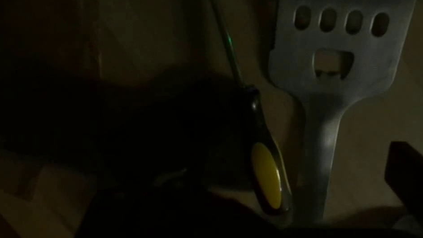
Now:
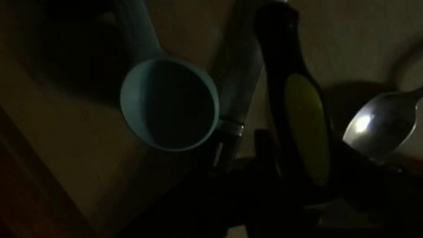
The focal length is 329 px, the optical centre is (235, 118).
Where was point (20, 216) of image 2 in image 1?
out of view
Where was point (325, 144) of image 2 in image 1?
moved
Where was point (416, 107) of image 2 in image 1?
out of view
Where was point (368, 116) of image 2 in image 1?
out of view
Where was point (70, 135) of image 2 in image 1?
out of view
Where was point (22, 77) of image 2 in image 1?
[63, 234]
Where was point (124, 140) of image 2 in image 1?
out of view
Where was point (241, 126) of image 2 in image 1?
out of view
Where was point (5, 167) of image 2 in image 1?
out of view
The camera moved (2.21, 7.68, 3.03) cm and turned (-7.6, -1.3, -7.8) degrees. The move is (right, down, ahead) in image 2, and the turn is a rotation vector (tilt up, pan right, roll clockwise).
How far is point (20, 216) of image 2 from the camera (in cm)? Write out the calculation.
Same point in image 1: out of view, so can't triangulate
Depth by eye ≈ 14.6 cm
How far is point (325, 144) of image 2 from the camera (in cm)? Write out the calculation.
Same point in image 1: it moved, so can't triangulate
Depth by eye ≈ 13.9 cm
